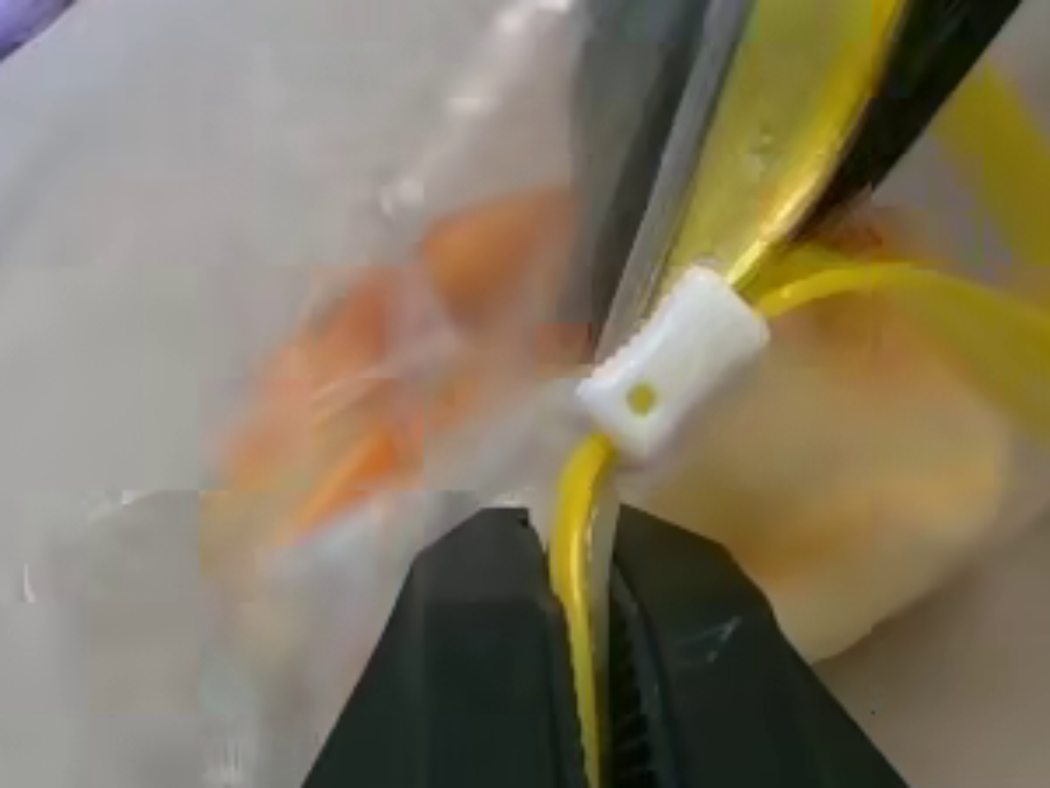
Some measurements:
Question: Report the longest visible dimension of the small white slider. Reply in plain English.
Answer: Estimated 1.2 cm.

